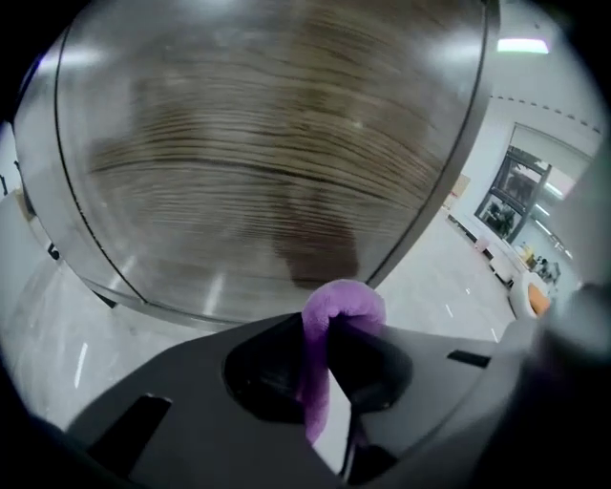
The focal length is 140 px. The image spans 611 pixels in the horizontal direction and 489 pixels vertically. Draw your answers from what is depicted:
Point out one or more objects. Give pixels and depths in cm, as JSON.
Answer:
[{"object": "cabinet door", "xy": [268, 143], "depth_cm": 7.0}]

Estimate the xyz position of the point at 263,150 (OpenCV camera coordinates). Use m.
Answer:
(-0.025, -0.053, 0.072)

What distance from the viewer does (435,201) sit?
0.097 meters

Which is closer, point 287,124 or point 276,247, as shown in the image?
point 287,124

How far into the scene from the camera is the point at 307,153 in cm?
7.5

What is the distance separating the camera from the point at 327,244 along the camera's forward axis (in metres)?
0.120

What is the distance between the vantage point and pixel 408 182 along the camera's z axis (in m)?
0.088

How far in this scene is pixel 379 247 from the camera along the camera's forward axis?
12.7 cm

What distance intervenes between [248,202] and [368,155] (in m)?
0.083

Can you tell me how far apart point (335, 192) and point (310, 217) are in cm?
2.5

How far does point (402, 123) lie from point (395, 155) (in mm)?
20

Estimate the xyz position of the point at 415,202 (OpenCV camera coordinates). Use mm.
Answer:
(87, -32, 98)

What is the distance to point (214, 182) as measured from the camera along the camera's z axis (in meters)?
0.077

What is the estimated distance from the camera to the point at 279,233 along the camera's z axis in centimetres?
11.0

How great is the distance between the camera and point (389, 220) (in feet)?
0.355

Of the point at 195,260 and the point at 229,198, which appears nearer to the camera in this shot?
the point at 229,198

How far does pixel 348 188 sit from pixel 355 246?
0.054 m
